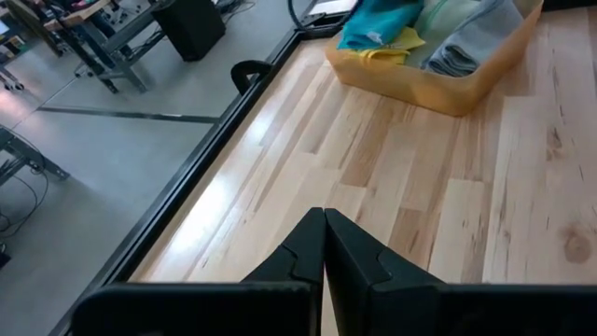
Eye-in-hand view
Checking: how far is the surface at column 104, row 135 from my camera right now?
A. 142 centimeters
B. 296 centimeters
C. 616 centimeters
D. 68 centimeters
B
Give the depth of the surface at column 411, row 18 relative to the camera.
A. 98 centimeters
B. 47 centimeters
B
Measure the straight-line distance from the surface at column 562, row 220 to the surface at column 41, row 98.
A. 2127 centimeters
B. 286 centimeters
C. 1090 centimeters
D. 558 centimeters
D
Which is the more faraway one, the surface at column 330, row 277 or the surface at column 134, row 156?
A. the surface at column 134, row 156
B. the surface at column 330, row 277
A
